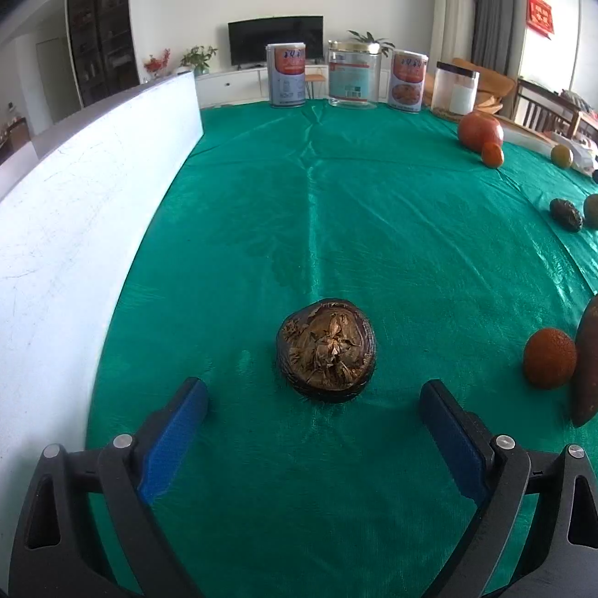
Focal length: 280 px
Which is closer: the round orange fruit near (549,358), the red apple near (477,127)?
the round orange fruit
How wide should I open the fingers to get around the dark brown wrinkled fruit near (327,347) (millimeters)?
39 millimeters
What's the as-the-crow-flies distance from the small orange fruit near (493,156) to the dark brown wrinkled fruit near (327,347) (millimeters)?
330 millimeters
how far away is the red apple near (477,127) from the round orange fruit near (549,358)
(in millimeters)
325 millimeters
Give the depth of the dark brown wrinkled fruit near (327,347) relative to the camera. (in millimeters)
101 millimeters
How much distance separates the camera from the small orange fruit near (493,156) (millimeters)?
258 millimeters
